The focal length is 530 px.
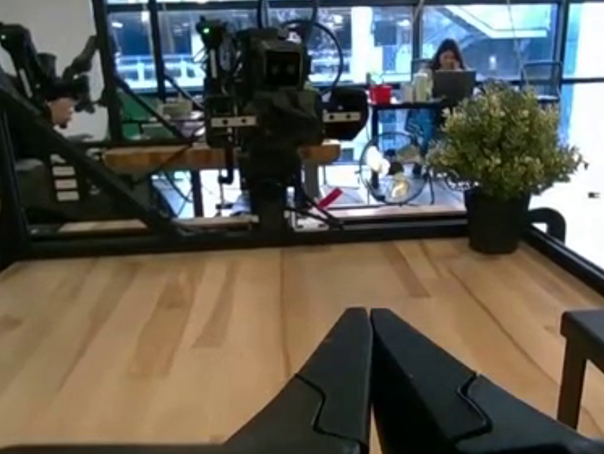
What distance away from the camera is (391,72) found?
456.4 centimetres

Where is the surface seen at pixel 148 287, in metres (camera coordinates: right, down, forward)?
(-0.184, 0.073, 0.640)

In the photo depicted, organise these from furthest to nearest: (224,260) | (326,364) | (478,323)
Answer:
(224,260)
(478,323)
(326,364)

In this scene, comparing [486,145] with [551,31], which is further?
[551,31]

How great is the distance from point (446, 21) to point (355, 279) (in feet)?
14.40

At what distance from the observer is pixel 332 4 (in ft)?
14.61

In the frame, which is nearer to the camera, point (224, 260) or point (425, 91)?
point (224, 260)

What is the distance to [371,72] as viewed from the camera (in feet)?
14.99

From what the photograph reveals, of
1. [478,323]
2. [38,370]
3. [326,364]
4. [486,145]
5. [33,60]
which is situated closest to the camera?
[326,364]

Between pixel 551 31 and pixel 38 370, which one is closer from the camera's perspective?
pixel 38 370

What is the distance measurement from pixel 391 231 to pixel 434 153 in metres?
0.15

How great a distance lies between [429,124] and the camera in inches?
167.24

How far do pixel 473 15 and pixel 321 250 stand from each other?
437.4 centimetres

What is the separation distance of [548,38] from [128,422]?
196.85 inches

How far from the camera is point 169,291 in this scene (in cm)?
62.6

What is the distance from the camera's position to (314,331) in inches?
20.17

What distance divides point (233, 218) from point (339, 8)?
4.10 metres

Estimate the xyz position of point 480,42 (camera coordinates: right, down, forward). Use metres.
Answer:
(1.535, -1.577, 4.503)

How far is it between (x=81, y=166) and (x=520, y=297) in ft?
1.91

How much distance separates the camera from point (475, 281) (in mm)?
609

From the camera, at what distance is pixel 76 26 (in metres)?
3.81

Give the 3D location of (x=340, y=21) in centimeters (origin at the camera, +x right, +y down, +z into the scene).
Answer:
(33.3, -172.0, 448.6)

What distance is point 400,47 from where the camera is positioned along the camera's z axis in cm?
452.0
